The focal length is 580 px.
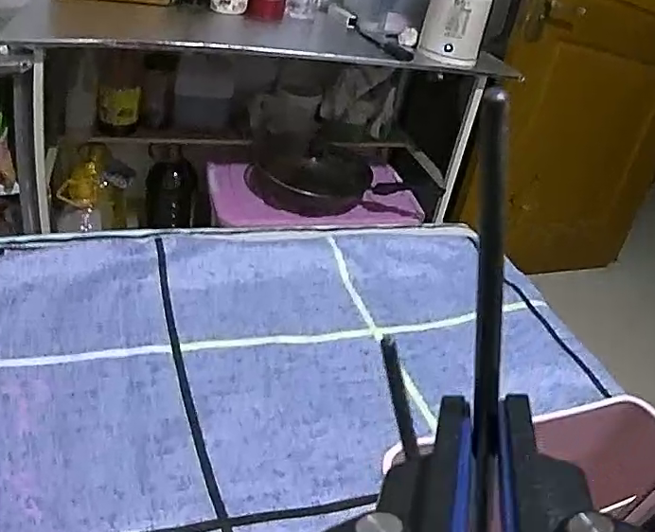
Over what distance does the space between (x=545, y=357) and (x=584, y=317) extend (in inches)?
56.19

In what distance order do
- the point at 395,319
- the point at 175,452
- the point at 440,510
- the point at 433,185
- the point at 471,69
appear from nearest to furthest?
1. the point at 440,510
2. the point at 175,452
3. the point at 395,319
4. the point at 471,69
5. the point at 433,185

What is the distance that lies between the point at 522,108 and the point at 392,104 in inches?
14.28

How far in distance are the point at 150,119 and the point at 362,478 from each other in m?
1.293

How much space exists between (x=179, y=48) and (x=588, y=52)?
1090 millimetres

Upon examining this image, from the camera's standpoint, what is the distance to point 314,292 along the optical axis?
0.519 metres

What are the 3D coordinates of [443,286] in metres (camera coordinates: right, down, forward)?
(0.112, 0.020, 0.555)

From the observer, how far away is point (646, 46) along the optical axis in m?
1.472

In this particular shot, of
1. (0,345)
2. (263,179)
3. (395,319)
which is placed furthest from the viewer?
(263,179)

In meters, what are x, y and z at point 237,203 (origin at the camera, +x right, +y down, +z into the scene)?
(-0.221, -0.148, 1.392)

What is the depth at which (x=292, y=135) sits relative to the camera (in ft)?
4.941

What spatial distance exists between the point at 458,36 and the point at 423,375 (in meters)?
0.983

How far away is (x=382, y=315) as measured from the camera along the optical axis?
512mm

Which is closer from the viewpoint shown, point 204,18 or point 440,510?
point 440,510

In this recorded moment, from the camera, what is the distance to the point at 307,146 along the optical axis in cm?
147.6

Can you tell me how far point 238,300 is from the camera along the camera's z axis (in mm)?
493

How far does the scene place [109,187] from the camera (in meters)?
1.485

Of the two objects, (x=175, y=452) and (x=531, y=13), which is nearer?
(x=175, y=452)

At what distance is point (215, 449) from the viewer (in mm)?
365

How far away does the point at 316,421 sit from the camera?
1.307ft

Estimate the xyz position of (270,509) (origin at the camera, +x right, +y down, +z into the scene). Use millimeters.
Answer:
(-41, 146, 333)

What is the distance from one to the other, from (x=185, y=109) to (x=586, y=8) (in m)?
1.090

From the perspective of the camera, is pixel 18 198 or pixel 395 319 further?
pixel 18 198
